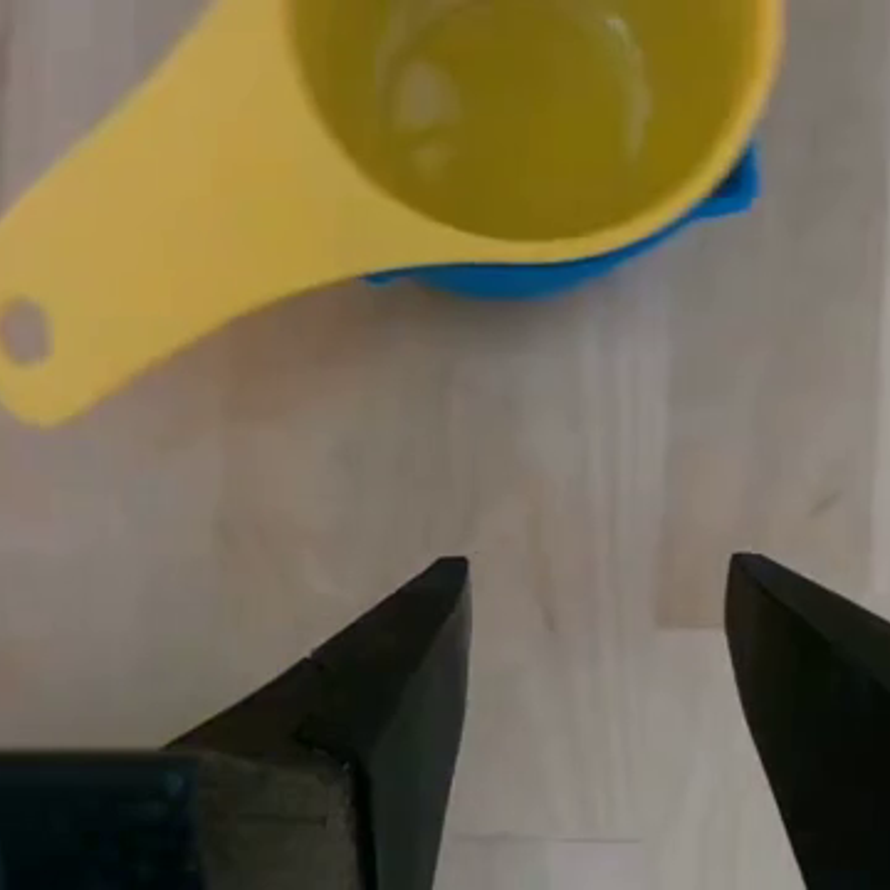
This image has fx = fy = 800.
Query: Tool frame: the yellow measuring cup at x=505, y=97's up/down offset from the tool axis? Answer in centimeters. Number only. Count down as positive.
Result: -6.6
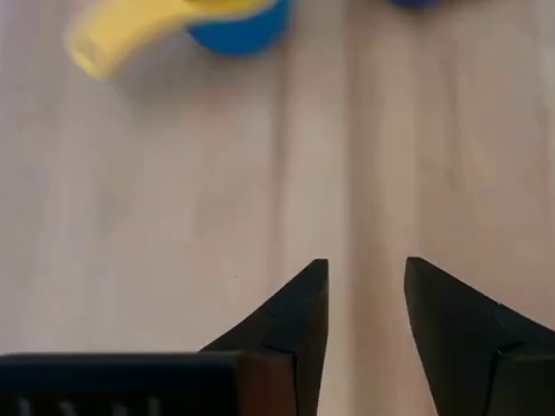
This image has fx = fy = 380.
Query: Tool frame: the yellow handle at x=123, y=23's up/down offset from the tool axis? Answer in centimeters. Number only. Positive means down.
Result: -8.3
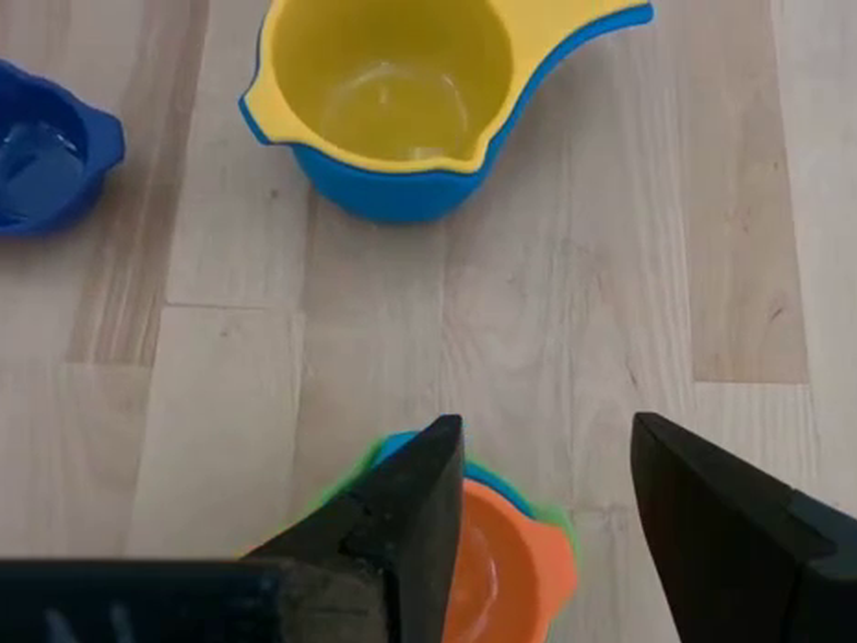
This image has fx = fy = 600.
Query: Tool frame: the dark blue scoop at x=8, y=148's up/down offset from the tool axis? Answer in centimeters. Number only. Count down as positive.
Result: -4.6
